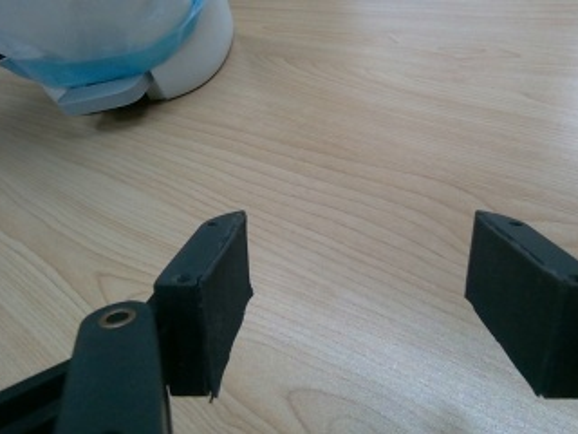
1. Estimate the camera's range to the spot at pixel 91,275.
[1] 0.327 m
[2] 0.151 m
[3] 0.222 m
[3] 0.222 m
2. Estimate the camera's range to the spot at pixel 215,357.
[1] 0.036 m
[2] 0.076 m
[2] 0.076 m
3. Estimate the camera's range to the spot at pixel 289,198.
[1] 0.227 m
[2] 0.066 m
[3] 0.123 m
[1] 0.227 m
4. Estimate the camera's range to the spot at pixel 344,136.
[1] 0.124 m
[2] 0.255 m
[2] 0.255 m
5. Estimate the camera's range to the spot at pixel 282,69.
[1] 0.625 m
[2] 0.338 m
[2] 0.338 m
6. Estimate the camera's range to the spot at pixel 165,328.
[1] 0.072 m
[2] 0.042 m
[1] 0.072 m
